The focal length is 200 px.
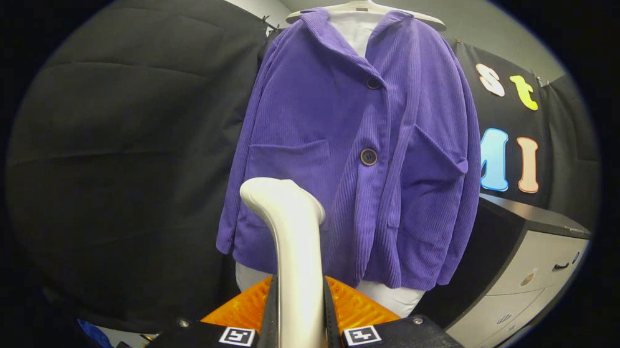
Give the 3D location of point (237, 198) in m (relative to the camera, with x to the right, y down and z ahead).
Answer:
(-0.120, 0.046, 0.321)

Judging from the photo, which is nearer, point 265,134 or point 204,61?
point 265,134

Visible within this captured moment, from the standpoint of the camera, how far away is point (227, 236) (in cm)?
32.0

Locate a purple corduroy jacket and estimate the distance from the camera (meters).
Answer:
[355, 151], 0.248 meters

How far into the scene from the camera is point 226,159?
789mm

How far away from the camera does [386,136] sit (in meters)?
0.235

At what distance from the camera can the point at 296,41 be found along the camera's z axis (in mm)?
296

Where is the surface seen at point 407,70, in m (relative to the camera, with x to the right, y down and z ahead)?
(0.143, -0.177, 0.239)

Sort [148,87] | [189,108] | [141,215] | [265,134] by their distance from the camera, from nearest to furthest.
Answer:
[265,134], [148,87], [141,215], [189,108]

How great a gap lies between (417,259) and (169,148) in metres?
0.808

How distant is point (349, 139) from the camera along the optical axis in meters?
0.259

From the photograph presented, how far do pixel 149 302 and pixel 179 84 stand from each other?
1.058 m

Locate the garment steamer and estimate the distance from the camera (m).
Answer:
(296, 257), 0.120 m

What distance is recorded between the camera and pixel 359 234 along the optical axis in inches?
8.75

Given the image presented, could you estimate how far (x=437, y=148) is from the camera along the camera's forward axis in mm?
218

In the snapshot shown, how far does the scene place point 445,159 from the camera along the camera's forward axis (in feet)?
0.711

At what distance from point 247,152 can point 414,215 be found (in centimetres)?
27.1

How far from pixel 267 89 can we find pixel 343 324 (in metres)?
0.359

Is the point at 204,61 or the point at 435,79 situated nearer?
the point at 435,79

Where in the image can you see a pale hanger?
(365, 8)
